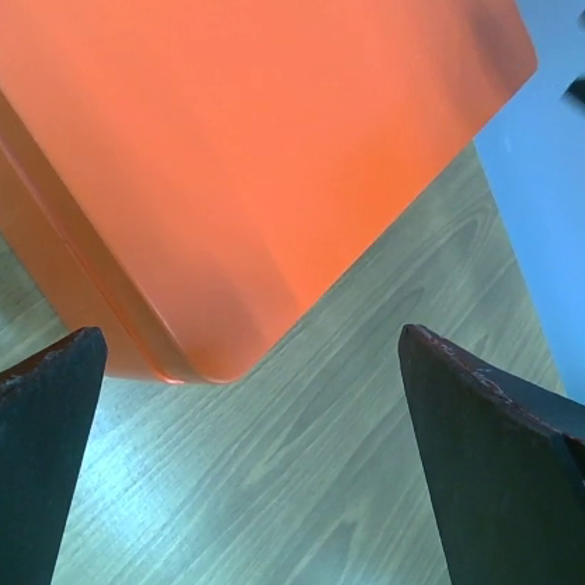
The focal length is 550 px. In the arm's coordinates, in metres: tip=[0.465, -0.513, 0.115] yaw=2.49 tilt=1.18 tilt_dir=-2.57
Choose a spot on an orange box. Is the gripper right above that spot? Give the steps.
Orange box: pixel (190, 121)
Spot straight below the gripper: (205, 342)
Error right in the picture ~ -0.006 m
Error up in the picture ~ 0.069 m
Picture right, in the arm's axes = (cos(yaw), sin(yaw)) = (cos(2.49), sin(2.49)) = (-0.795, 0.606)
Picture up, in the arm's axes = (-sin(yaw), cos(yaw)) = (-0.606, -0.795)
Move = error right * picture right + error up * picture up = -0.006 * (-0.795, 0.606) + 0.069 * (-0.606, -0.795) = (-0.037, -0.058) m
Target = tip + move = (0.465, -0.513) + (-0.037, -0.058) = (0.428, -0.571) m
Distance to move = sqrt((-0.037)**2 + (-0.058)**2) = 0.069 m
Lined up (within 0.02 m)? 0.069 >= 0.02, so no
